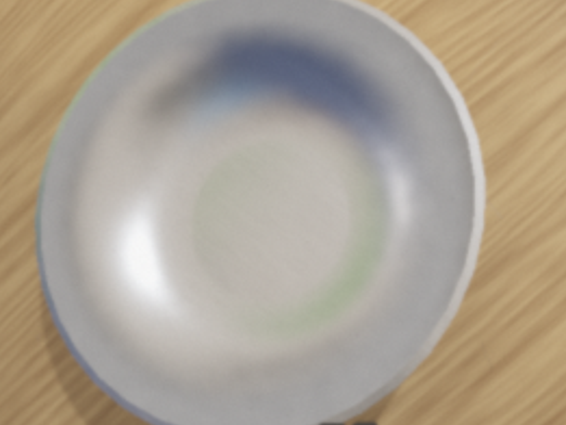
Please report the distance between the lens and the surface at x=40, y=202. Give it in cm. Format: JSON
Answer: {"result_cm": 22.4}
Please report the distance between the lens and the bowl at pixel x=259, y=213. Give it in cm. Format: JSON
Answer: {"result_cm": 24.4}
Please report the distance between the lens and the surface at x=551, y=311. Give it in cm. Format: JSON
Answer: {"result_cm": 21.0}
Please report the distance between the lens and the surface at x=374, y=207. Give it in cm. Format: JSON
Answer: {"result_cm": 23.1}
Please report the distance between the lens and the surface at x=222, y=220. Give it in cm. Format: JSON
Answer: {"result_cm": 24.7}
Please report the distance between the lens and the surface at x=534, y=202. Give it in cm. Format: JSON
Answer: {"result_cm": 22.0}
